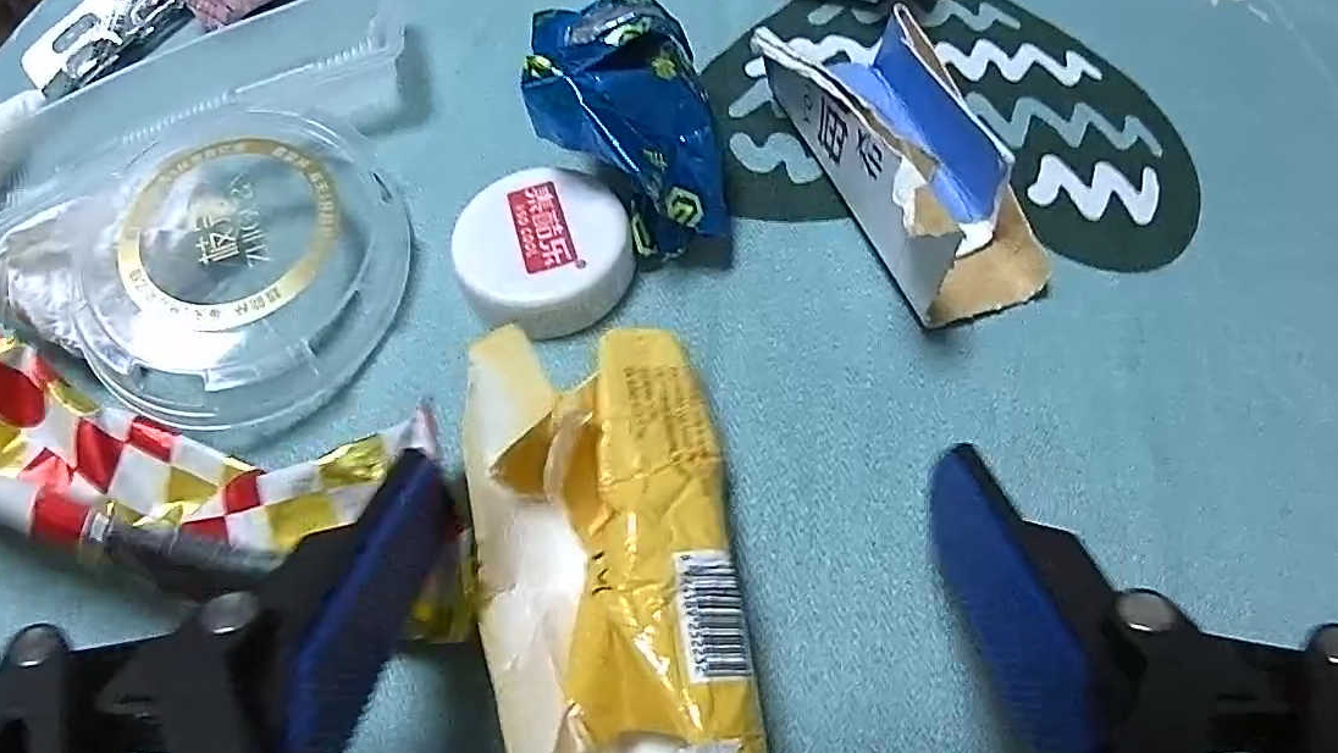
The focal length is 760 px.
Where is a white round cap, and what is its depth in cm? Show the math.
Pixel: (543, 253)
Edges: (455, 267), (630, 238)
Apparent span = √((630 − 455)² + (267 − 238)²) = 177 px
Real span ≈ 3.7 cm
Depth = focal length × real span / apparent span = 760 × 3.7 / 177 = 15.9 cm
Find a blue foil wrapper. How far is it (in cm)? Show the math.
Pixel: (612, 87)
Edges: (566, 148), (707, 98)
Apparent span = √((707 − 566)² + (148 − 98)²) = 150 px
Real span ≈ 3.1 cm
Depth = focal length × real span / apparent span = 760 × 3.1 / 150 = 15.7 cm
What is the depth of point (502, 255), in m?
0.152
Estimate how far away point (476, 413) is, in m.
0.124
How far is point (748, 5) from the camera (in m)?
0.222
